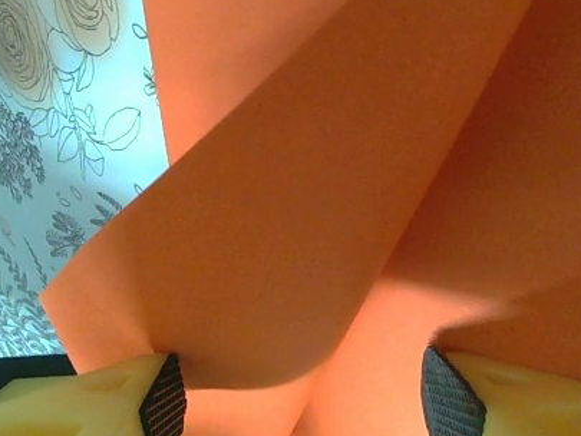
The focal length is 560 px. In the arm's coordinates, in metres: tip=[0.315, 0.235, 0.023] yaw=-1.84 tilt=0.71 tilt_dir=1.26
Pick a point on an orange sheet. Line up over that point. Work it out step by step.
Orange sheet: at (577, 243)
Where the gripper would land: (328, 359)
Error right in the image ≈ 0.034 m
Error up in the image ≈ 0.032 m
Image right, in the arm's axes = (cos(yaw), sin(yaw)) = (cos(-1.84), sin(-1.84)) = (-0.266, -0.964)
Image up, in the arm's axes = (-sin(yaw), cos(yaw)) = (0.964, -0.266)
Move = error right × image right + error up × image up = 0.034 × (-0.266, -0.964) + 0.032 × (0.964, -0.266) = (0.022, -0.041) m
Target = tip + move = (0.315, 0.235) + (0.022, -0.041) = (0.337, 0.194) m
Length of the move = √(0.022² + (-0.041)²) = 0.047 m
Lined up before moving (within 0.02 m)? 0.047 ≥ 0.02, so no
